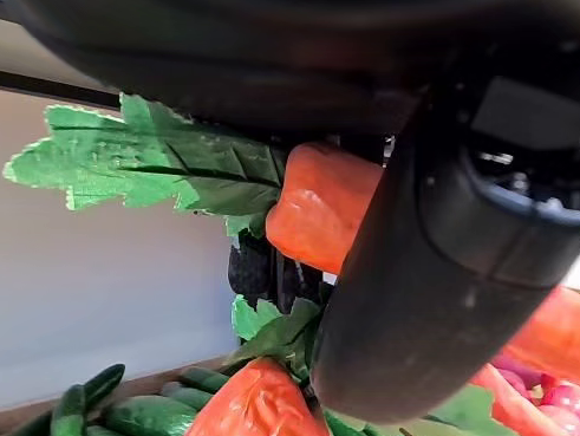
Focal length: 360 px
[request] From the camera, how far is pixel <76, 389> in cm? Number only.
[reply] 43.3
[request] From the camera, how far is pixel <134, 415> in cm? Number only.
[reply] 38.7
[request] From the camera, how far is pixel <398, 118> in cm? Number only.
[reply] 6.9
[request] From the camera, how far is pixel <336, 338> in cm? Number only.
[reply] 7.4
[request] From the camera, how far is pixel <437, 353> in cm? Number only.
[reply] 6.1
[request] From the camera, how far is pixel <300, 434> in cm? Number only.
[reply] 8.6
